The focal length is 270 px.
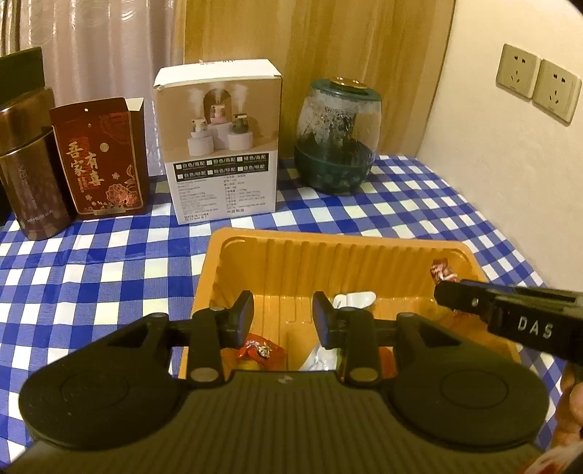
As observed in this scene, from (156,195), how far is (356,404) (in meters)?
0.400

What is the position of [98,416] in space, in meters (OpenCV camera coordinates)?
(-0.039, 0.039, 0.037)

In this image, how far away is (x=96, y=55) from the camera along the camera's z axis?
78.1cm

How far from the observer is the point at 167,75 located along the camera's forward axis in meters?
0.242

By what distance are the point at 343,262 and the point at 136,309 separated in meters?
0.211

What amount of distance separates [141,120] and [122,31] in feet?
3.233

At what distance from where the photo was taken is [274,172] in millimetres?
328

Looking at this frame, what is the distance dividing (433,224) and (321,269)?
0.247 m

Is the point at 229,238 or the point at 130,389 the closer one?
the point at 130,389

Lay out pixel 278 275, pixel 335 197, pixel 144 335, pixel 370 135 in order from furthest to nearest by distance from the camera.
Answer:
pixel 335 197 → pixel 370 135 → pixel 278 275 → pixel 144 335

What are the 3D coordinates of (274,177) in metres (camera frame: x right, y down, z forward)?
(-0.012, -0.065, 0.333)

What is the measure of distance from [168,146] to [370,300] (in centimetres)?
25.9

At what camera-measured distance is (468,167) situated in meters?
0.456

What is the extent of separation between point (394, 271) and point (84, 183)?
387 mm

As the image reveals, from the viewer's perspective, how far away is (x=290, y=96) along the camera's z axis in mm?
405

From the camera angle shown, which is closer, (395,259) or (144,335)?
(144,335)

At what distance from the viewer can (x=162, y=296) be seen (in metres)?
0.254

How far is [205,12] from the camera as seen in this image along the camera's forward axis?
274 mm

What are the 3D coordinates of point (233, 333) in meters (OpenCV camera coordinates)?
(-0.019, 0.038, 0.094)

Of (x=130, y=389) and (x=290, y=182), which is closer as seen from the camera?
(x=130, y=389)

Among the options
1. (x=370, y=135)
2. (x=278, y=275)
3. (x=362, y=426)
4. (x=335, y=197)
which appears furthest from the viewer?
(x=335, y=197)

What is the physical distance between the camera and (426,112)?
1.678ft

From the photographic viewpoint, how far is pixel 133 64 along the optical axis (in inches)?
34.75
